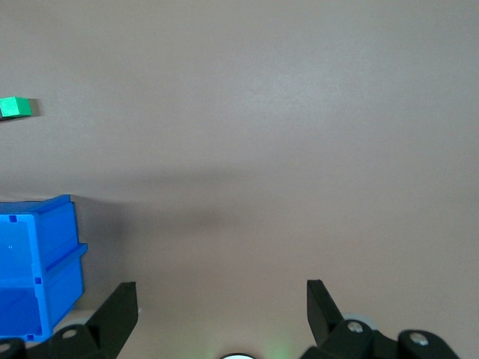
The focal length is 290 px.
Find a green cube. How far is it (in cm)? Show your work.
Location: (13, 108)
Opposite edges: (16, 97), (16, 117)
Span in pixels = 117 - 97 = 20 px
Physical span: about 3.8 cm
Distance from the camera = focal length * physical span / span in pixels = 290 * 3.8 / 20 = 55.1 cm
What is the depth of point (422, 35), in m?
0.550
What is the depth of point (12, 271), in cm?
66.8
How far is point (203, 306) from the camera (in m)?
0.684
